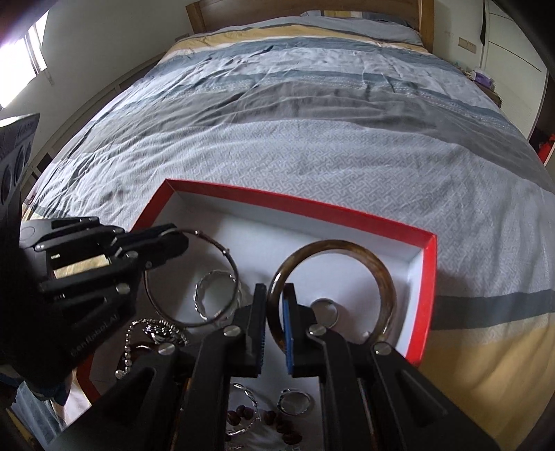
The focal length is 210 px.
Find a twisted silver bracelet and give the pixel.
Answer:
(205, 281)

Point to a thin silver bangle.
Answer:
[225,252]

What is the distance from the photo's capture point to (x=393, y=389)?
0.046m

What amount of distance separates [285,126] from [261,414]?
272 millimetres

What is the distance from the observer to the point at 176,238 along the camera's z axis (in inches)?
5.44

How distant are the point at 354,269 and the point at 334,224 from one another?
0.033 metres

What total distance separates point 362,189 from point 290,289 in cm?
10.5

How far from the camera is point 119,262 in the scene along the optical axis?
9.8cm

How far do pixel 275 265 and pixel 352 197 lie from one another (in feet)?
0.265

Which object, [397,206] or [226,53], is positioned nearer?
[397,206]

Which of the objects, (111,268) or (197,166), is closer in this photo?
(111,268)

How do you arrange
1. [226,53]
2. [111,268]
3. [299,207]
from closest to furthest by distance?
[111,268] < [299,207] < [226,53]

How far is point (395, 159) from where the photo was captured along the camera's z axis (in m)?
0.171

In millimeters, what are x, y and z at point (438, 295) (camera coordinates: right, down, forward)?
(112, 42, 110)

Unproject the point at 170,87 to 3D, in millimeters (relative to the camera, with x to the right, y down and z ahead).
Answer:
(-316, -442, 475)

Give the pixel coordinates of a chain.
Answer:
(153, 330)

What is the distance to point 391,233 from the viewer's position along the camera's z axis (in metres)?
0.111

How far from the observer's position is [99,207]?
222 mm

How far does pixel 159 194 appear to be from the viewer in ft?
0.523

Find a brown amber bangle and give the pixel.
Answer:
[382, 274]

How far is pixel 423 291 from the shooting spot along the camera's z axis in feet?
0.304
